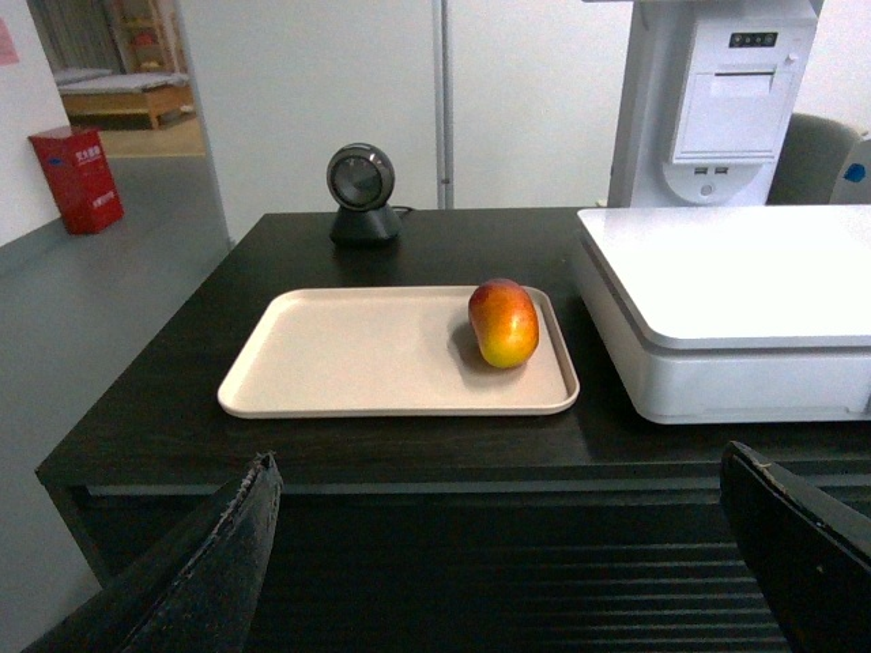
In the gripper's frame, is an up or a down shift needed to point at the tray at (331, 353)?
down

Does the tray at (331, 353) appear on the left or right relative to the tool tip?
left

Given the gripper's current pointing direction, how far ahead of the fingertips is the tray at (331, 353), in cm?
36.4 cm

